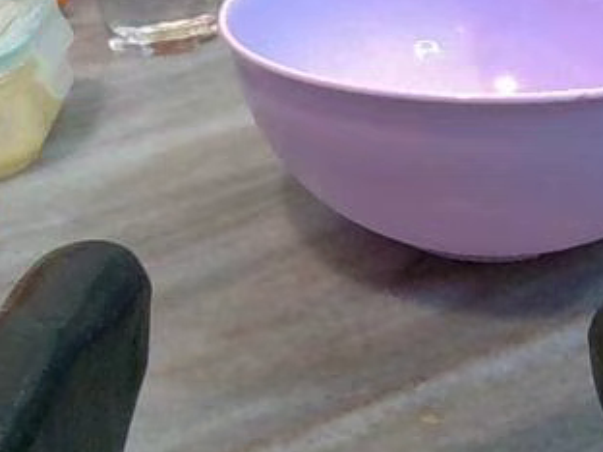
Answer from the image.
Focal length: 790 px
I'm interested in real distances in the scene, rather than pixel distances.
Prompt: I want to know how far point [393, 406] is from point [501, 429].
Response: 1 inch.

Prompt: Distance of point [331, 325] from the lens?
A: 8 inches
B: 16 inches
Response: A

Prompt: how far is point [331, 325] from point [225, 16] in real life
A: 7 inches
B: 16 inches
C: 3 inches
D: 34 inches
Response: C

Prompt: How far back from the lens is point [480, 18]?
A: 18 inches
B: 31 inches
C: 6 inches
D: 10 inches
Response: D

Prompt: Let me know the depth of point [215, 211].
A: 5 inches
B: 3 inches
C: 10 inches
Response: C

Prompt: Work out how far point [225, 16] is from the camera's viewpoint.
A: 8 inches
B: 4 inches
Response: A

Prompt: Give an estimate of the distance between point [524, 184] and point [480, 18].
A: 5 inches
B: 3 inches
Response: A

